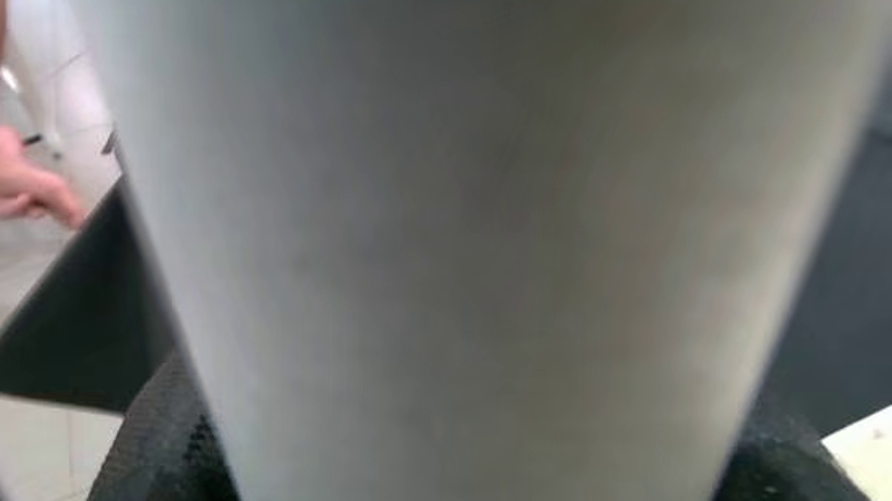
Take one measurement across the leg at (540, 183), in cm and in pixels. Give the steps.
Real size ≈ 5.7 cm
Edge pixels: (130, 183), (838, 183)
Apparent size = 838 - 130 = 708 px
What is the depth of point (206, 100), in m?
0.047
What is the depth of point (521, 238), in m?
0.047
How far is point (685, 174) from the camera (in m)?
0.045
